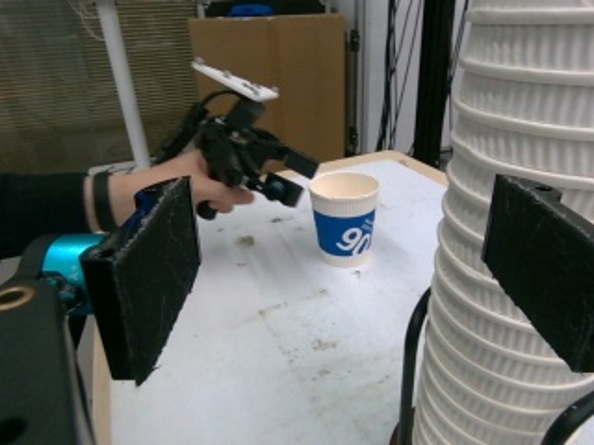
Along the viewing direction, how far away is the spot at pixel 266,384?
1. 553 mm
2. 325 mm
Answer: 2. 325 mm
How far into the scene is the spot at pixel 255,101, counting from the camera?
1. 211 mm
2. 416 mm
Answer: 2. 416 mm
Depth estimate for the spot at pixel 223,253, please.
1. 509 mm
2. 254 mm
3. 126 mm
Answer: 1. 509 mm
What's the camera's distance to the spot at pixel 368,165?
1. 2672 mm
2. 410 mm
3. 766 mm
4. 1430 mm
Answer: 3. 766 mm
Which of the spot at pixel 0,406 and the spot at pixel 568,238 is at the greater distance from the camera?
1. the spot at pixel 0,406
2. the spot at pixel 568,238
Answer: 2. the spot at pixel 568,238
Tell me the distance between the camera and the spot at pixel 368,284.
1. 1610 mm
2. 435 mm
3. 837 mm
Answer: 2. 435 mm
How far do you reckon the spot at pixel 368,284 is from the spot at pixel 223,253?
1. 119 mm
2. 187 mm
Answer: 2. 187 mm
